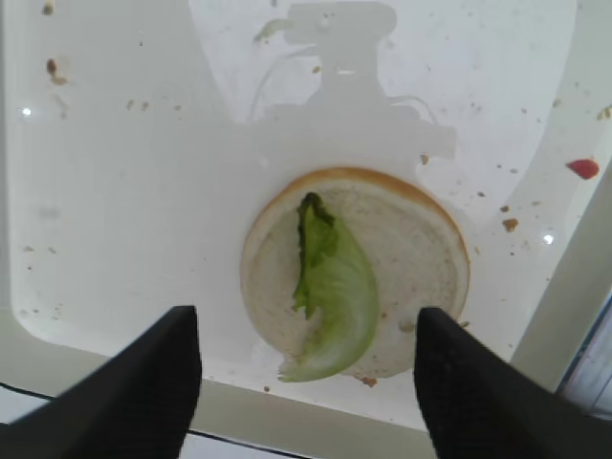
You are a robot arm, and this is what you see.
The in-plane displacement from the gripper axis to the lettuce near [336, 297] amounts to 1.2 centimeters right and 2.7 centimeters down.
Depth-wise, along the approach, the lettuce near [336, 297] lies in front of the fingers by 6.5 centimeters.
